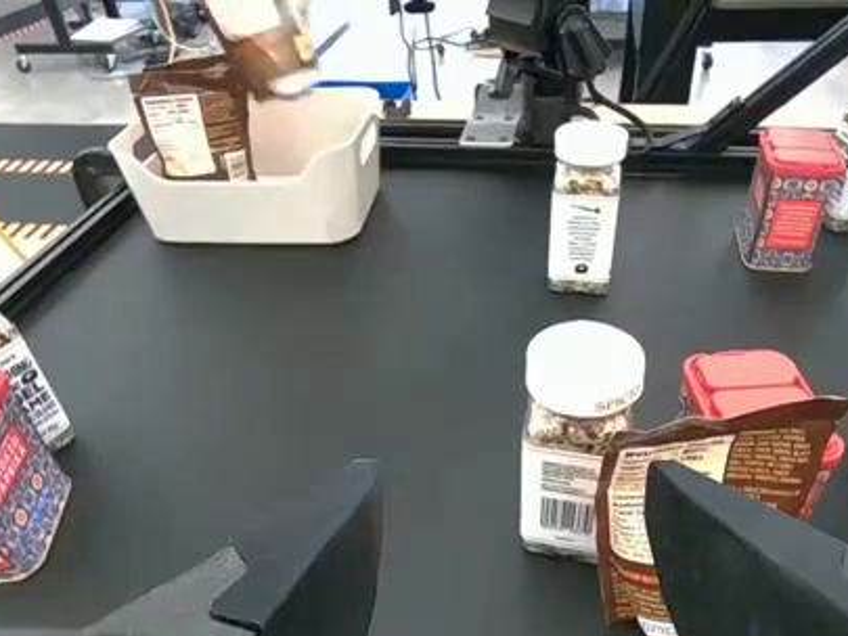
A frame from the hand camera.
If the gripper shifted slightly left, as seen from its camera, would its distance to the brown packet at (752, 461) become larger or smaller?
larger
If the white-lidded jar is towed to the right on screen, is it being pulled toward the brown packet at (752, 461)?
yes
